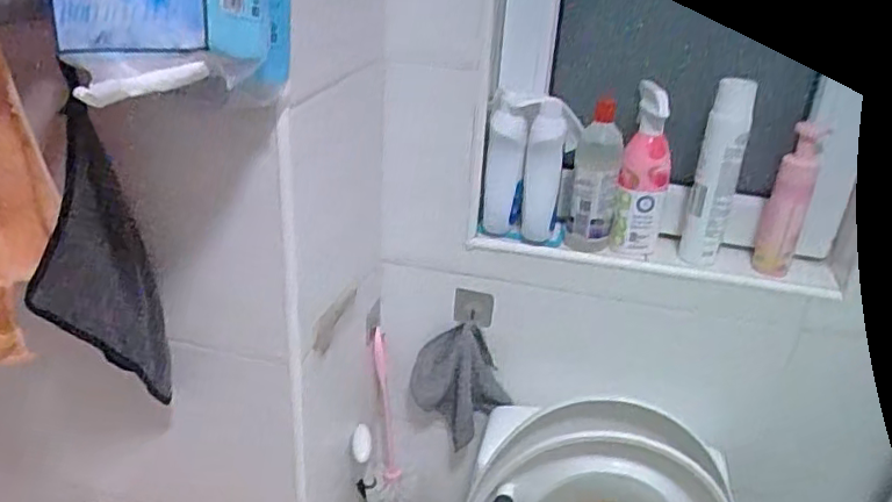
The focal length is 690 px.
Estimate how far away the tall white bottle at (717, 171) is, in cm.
94.8
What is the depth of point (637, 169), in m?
0.947
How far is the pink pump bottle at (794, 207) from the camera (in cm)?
94.0
